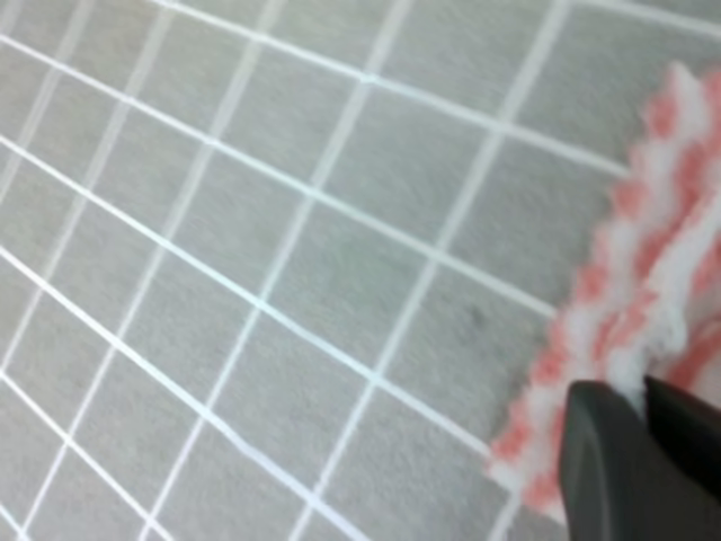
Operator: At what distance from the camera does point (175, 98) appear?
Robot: 8.8in or so.
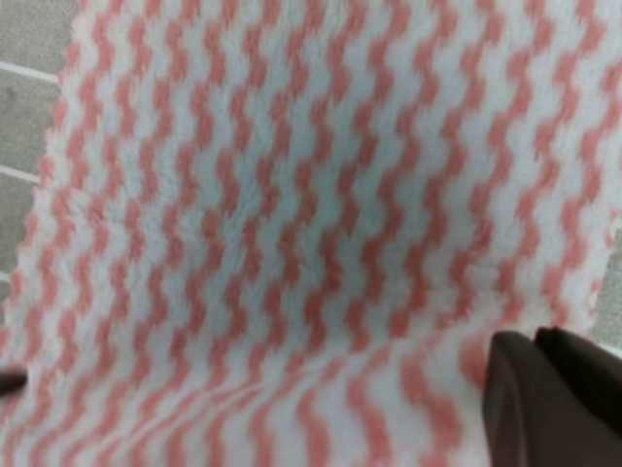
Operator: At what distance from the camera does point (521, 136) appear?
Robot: 6.8in or so.
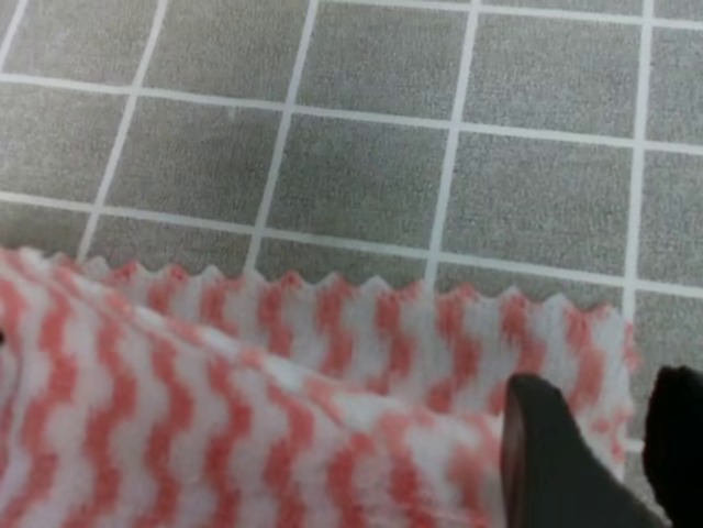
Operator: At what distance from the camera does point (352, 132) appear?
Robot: 6.9in or so.
